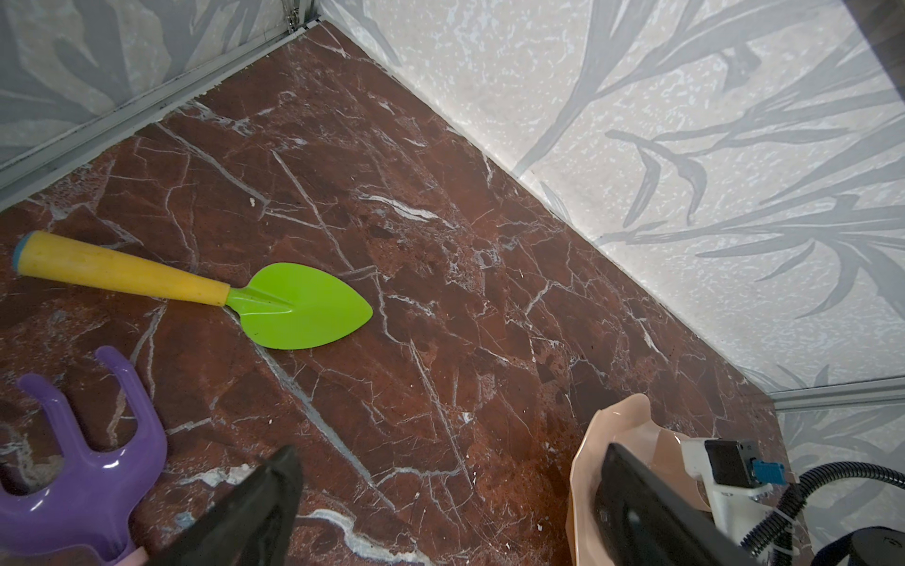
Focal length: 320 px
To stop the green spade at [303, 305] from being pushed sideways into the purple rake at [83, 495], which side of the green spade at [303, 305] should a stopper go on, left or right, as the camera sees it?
Left.

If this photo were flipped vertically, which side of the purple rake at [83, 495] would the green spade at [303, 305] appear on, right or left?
Right.

